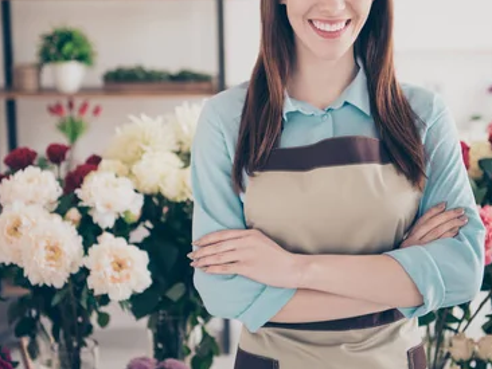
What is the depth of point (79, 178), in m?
1.780
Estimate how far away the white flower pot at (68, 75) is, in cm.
410.9
